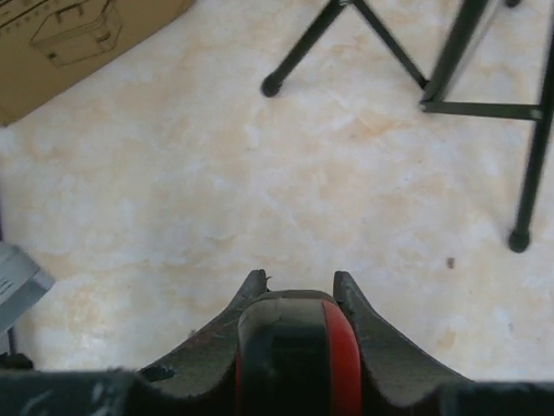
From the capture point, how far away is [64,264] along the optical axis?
0.440 meters

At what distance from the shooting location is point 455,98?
45.2 centimetres

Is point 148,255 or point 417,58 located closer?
point 148,255

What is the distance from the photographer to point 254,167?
17.71 inches

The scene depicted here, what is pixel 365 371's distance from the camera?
0.239 feet

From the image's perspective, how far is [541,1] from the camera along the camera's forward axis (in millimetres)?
474

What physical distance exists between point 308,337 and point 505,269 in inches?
14.98

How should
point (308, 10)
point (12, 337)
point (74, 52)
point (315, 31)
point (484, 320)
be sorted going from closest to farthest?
point (315, 31)
point (484, 320)
point (12, 337)
point (74, 52)
point (308, 10)

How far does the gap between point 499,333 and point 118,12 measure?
448 millimetres

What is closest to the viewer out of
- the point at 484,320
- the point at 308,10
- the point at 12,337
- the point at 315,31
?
the point at 315,31

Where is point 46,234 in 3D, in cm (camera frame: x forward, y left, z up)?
(44.9, 21.0, -2.5)

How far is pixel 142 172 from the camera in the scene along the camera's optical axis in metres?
0.458

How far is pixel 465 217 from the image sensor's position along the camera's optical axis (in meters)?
0.419

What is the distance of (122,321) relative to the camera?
0.420 metres

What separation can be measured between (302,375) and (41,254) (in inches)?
16.82

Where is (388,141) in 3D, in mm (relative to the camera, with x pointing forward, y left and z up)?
(445, -107, 64)

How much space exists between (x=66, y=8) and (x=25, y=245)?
0.696 ft

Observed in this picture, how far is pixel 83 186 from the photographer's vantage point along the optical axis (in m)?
0.459

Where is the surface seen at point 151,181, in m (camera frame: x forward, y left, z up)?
(0.454, 0.116, 0.025)

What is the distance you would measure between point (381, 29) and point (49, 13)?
0.899ft

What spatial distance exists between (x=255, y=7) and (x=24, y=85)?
23.5 centimetres
